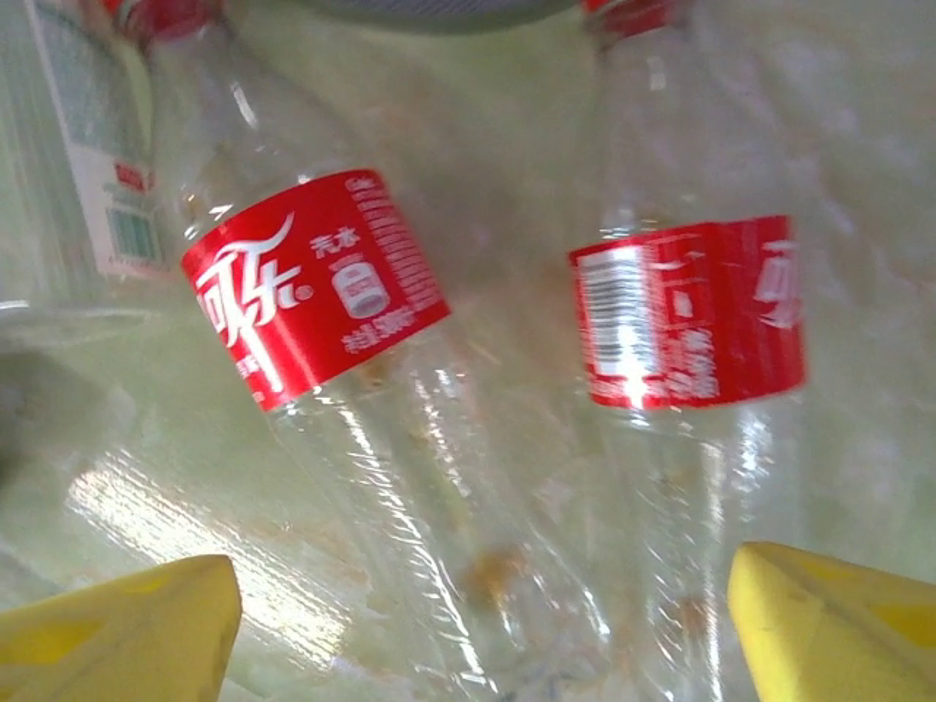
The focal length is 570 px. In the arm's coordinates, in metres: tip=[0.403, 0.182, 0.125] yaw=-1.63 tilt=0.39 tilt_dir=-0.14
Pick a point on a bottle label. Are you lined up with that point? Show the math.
Bottle label: pixel (313, 281)
Going straight down, the gripper lands at: (470, 440)
Error right in the image ≈ -0.038 m
Error up in the image ≈ 0.052 m
Image right, in the arm's axes = (cos(yaw), sin(yaw)) = (cos(-1.63), sin(-1.63)) = (-0.059, -0.998)
Image up, in the arm's axes = (-sin(yaw), cos(yaw)) = (0.998, -0.059)
Move = error right · image right + error up · image up = -0.038 · (-0.059, -0.998) + 0.052 · (0.998, -0.059) = (0.054, 0.035) m
Target = tip + move = (0.403, 0.182) + (0.054, 0.035) = (0.457, 0.217) m
Distance to move = √(0.054² + 0.035²) = 0.064 m
Lined up (within 0.02 m)? 0.064 ≥ 0.02, so no
